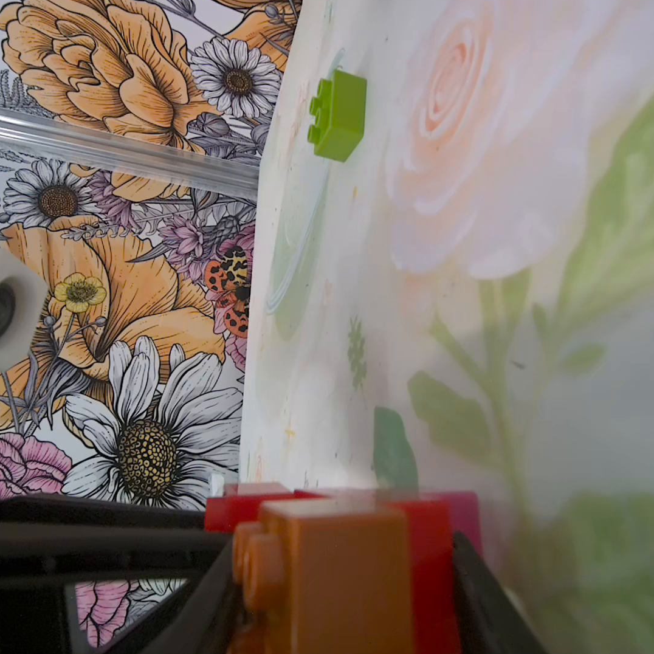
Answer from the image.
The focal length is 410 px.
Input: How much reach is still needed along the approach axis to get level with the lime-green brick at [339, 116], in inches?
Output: 7.0 inches
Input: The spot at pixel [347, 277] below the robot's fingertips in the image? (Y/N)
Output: N
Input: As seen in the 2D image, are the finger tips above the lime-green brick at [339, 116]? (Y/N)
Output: N
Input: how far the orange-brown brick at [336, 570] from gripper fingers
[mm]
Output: 29 millimeters
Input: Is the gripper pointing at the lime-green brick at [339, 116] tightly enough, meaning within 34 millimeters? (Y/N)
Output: N
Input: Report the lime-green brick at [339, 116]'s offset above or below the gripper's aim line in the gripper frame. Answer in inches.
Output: up 3.1 inches
